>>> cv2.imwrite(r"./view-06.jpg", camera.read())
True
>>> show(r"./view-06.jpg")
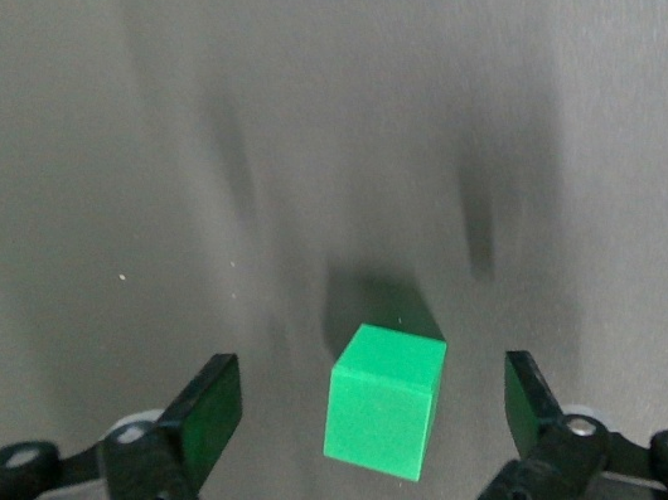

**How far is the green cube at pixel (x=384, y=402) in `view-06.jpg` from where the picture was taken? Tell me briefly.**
The z-distance from the camera to the green cube at pixel (x=384, y=402) in `view-06.jpg` is 15.8 cm.

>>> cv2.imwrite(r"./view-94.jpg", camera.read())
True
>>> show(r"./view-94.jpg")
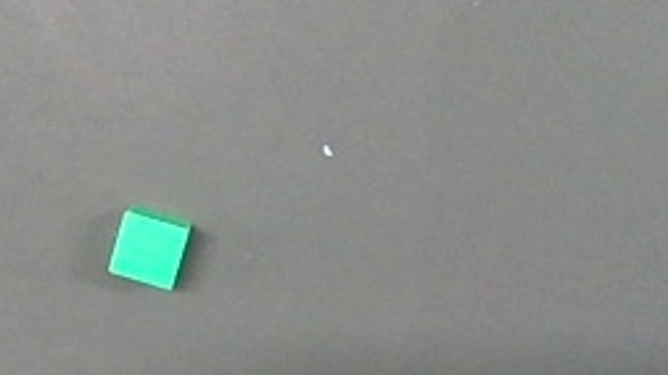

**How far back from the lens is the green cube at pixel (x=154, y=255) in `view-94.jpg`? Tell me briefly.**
Measured from the camera, the green cube at pixel (x=154, y=255) in `view-94.jpg` is 57.4 cm away.

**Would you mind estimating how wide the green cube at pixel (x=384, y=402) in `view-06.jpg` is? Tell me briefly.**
The breadth of the green cube at pixel (x=384, y=402) in `view-06.jpg` is about 3.5 cm.

